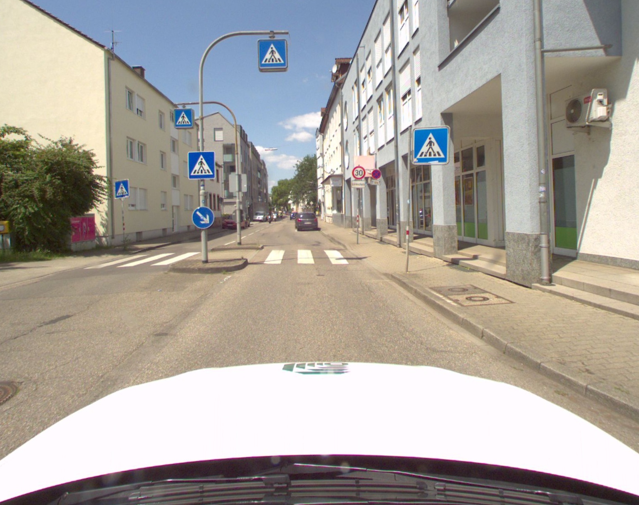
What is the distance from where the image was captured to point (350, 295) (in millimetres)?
7401

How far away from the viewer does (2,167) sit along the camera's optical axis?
47.6 ft

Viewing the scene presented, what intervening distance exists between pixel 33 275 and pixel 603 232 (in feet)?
45.5

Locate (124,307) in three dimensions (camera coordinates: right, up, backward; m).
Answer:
(-3.26, -0.88, -6.75)

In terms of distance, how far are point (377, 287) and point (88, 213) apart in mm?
16934

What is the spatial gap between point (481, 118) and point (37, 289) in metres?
11.8

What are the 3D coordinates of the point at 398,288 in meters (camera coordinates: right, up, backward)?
(1.56, -0.68, -8.26)

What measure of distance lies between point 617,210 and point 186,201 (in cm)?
3128

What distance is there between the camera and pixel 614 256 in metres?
7.48

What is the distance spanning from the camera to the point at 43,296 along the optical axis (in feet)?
26.1

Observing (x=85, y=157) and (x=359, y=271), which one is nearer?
(x=359, y=271)

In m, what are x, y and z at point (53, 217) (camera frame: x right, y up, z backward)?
(-10.43, 1.35, -15.41)

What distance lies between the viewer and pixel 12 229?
15677 millimetres

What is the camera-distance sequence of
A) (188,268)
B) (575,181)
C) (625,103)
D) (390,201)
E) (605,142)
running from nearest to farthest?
1. (625,103)
2. (605,142)
3. (575,181)
4. (188,268)
5. (390,201)

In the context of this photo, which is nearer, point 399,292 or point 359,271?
point 399,292

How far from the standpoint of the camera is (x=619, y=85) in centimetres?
696

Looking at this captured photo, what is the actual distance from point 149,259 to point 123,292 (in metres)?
6.31

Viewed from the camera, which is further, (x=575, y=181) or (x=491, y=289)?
(x=575, y=181)

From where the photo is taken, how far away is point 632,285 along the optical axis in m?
5.91

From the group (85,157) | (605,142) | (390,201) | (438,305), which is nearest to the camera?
(438,305)

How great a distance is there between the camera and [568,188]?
8826mm

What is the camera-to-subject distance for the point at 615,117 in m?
7.12

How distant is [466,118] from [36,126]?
19581 millimetres
